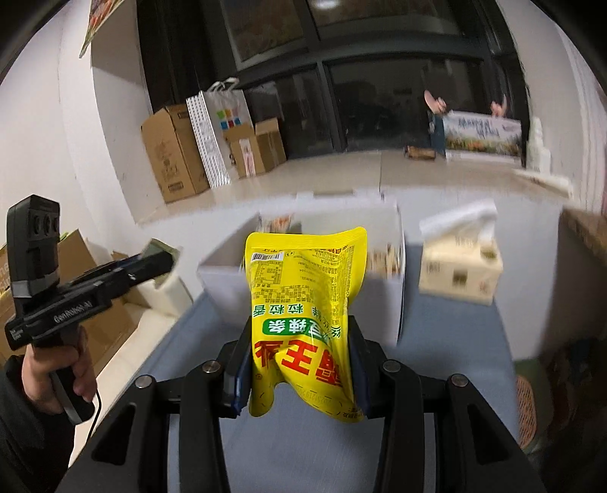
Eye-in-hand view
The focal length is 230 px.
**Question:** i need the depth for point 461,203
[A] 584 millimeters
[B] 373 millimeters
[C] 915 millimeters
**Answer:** [B]

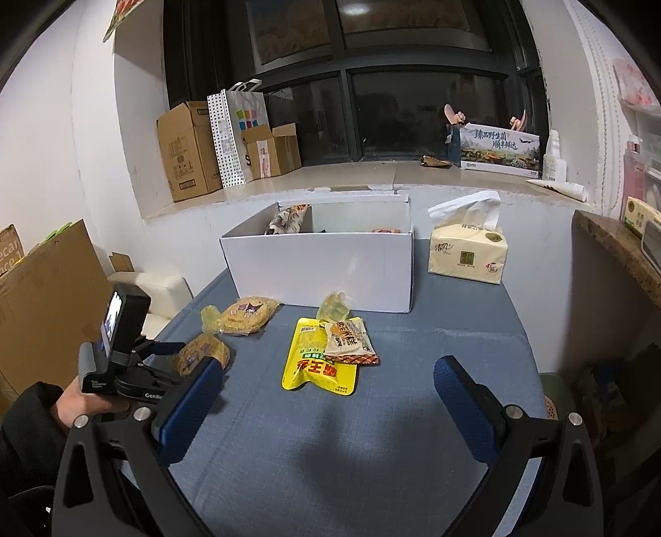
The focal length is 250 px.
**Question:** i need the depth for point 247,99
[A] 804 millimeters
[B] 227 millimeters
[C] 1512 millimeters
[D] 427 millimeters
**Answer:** [A]

